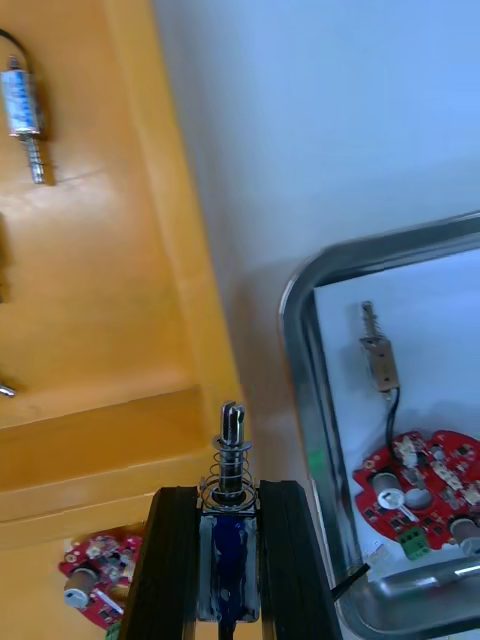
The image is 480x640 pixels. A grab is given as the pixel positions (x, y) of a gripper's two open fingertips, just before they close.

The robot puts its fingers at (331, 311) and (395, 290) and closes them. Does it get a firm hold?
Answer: No

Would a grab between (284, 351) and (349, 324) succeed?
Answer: No

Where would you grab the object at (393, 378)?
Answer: [[342, 351], [402, 337]]

